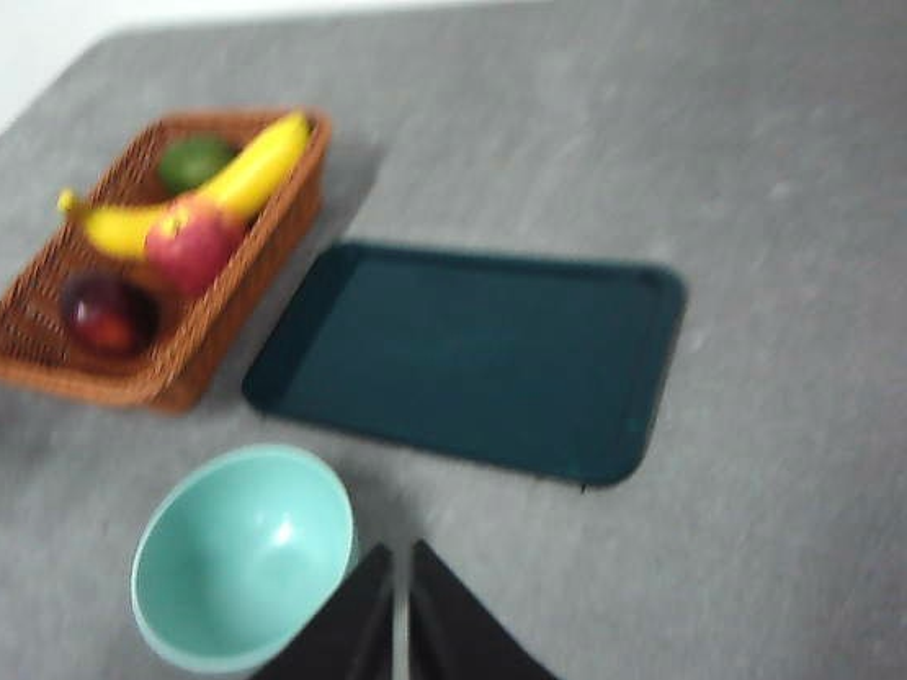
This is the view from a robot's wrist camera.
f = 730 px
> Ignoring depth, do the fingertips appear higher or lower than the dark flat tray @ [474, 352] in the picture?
lower
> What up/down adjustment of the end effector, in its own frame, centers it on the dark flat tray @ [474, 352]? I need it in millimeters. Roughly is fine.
77 down
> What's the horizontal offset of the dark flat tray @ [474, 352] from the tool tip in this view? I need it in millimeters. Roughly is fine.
50 right
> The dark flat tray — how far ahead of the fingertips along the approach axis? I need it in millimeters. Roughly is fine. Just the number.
347
